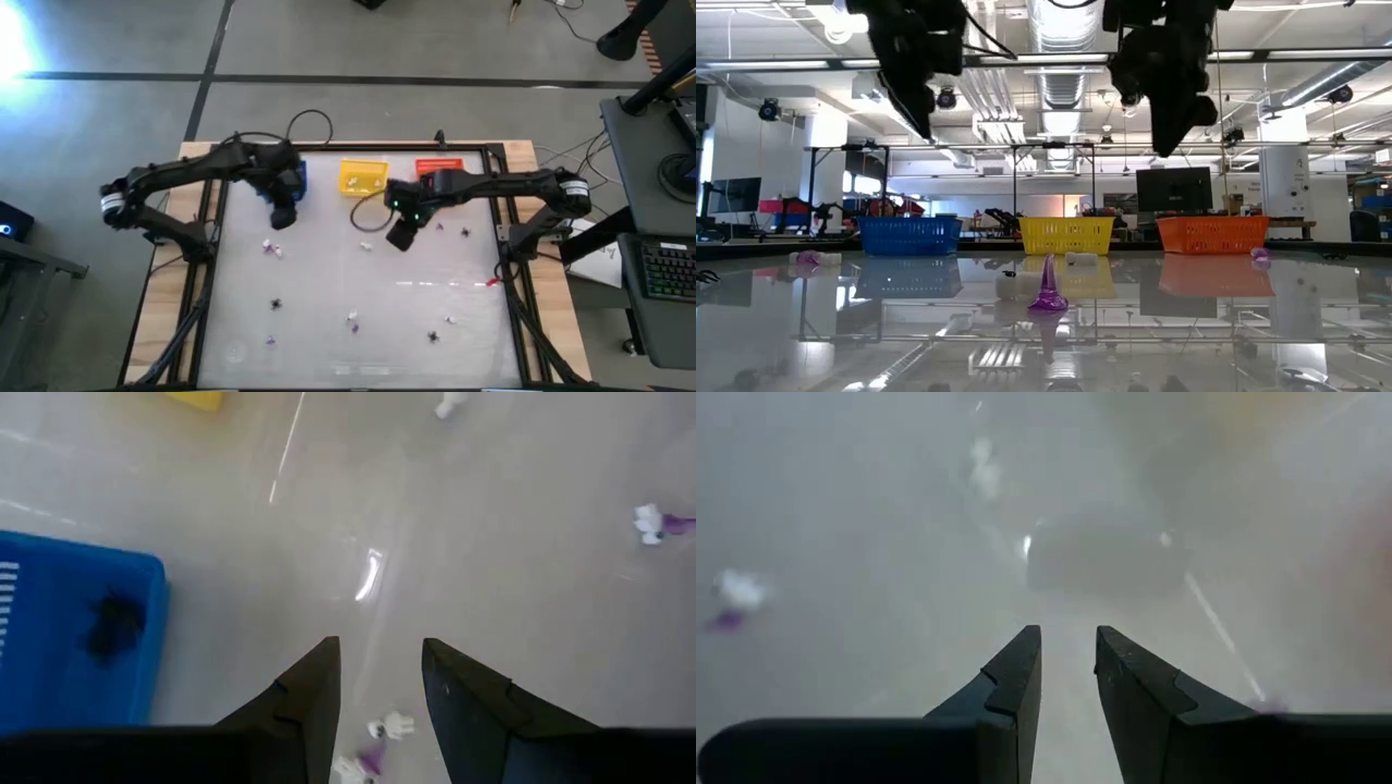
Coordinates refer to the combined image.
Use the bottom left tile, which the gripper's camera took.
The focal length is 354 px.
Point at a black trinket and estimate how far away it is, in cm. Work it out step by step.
Location: (114, 622)
Edge pixels: (95, 660), (130, 596)
Apparent size = √((130 − 95)² + (660 − 596)²) = 73 px
True size ≈ 4.9 cm
Depth = focal length × true size ÷ apparent size = 354 × 4.9 ÷ 73 = 23.8 cm
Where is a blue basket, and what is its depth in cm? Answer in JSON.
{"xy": [65, 642], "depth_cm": 23.2}
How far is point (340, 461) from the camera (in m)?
0.27
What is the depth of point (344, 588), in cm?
26.8
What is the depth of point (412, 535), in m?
0.28
